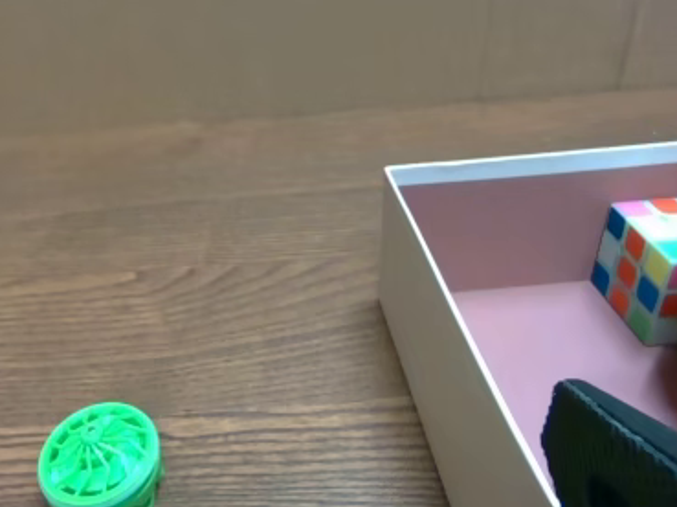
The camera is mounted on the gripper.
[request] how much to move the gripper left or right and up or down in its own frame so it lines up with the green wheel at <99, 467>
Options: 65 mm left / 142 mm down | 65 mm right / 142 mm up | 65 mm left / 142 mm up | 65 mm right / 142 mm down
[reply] 65 mm left / 142 mm down
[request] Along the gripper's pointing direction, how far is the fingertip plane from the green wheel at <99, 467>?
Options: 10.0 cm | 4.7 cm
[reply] 10.0 cm
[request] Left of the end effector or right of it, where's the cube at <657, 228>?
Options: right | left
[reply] right
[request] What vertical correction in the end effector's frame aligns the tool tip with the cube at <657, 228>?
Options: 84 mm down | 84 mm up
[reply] 84 mm down
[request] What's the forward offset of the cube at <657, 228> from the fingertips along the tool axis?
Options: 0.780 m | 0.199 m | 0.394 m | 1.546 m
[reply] 0.199 m
